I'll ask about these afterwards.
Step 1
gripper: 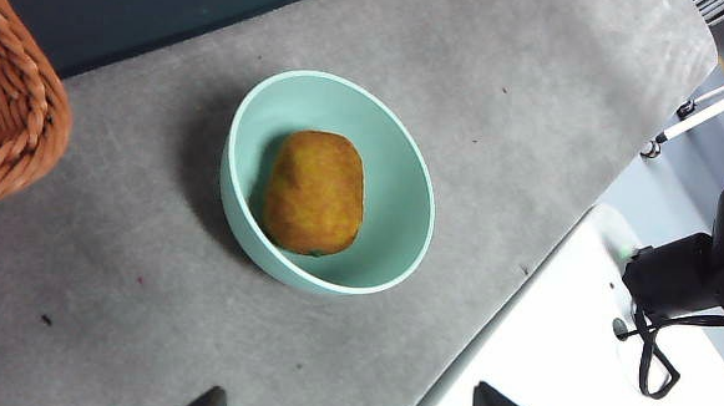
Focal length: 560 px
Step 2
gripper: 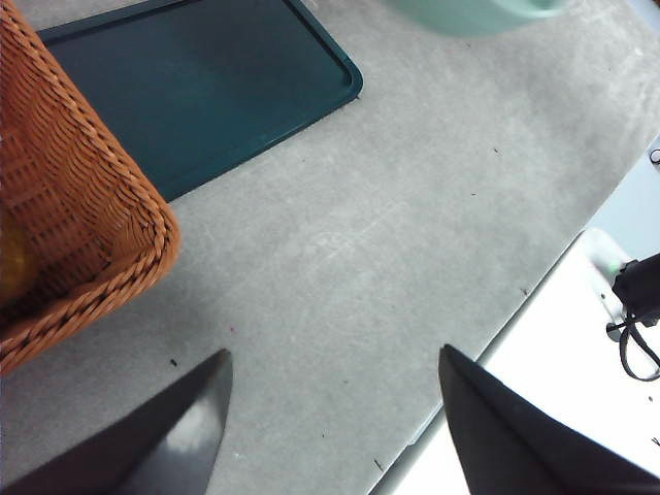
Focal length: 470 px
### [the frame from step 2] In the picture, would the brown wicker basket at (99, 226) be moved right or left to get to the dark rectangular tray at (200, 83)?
Right

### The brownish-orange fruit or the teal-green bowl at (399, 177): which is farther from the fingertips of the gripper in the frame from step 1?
The teal-green bowl

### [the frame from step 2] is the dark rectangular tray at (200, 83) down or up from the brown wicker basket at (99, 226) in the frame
Up

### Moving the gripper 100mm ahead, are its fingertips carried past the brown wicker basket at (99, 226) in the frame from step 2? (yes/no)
No

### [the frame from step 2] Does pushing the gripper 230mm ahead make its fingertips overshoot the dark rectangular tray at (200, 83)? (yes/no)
No

